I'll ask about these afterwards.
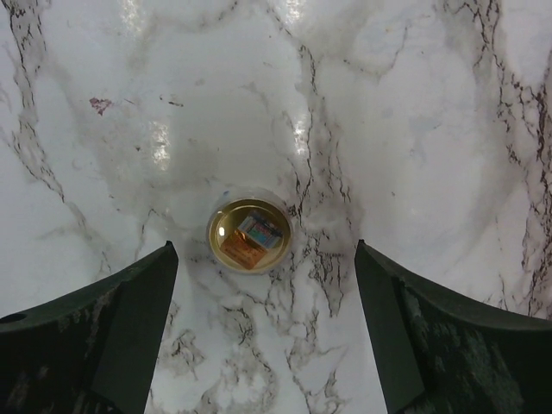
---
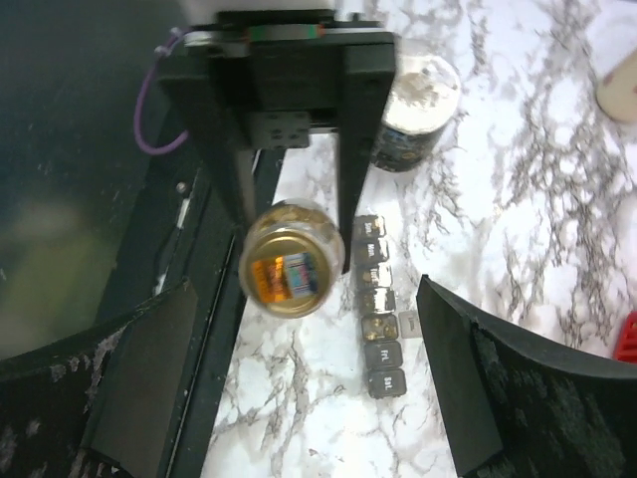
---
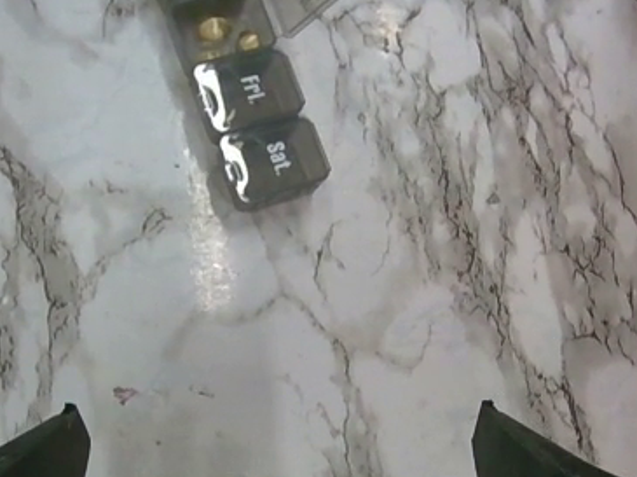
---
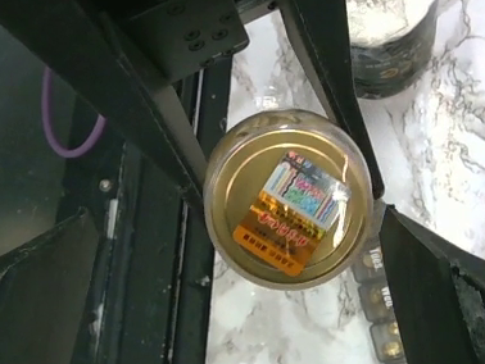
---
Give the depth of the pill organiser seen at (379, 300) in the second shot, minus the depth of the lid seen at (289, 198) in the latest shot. 31.3 centimetres
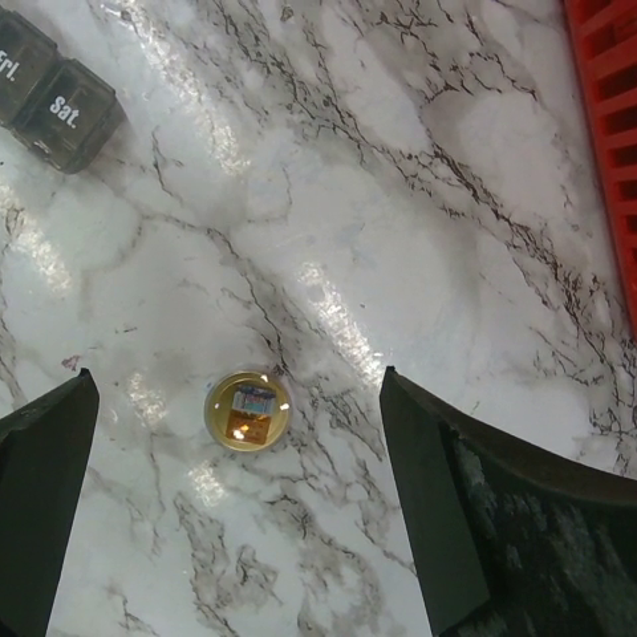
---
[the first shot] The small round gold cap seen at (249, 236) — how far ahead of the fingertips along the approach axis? 0.7 centimetres
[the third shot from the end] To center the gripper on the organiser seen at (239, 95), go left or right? left
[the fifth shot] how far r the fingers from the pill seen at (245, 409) 8.4 centimetres
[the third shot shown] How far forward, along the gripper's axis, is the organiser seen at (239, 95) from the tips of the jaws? 16.1 centimetres
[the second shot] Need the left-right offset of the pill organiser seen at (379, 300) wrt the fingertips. 7.2 centimetres to the right
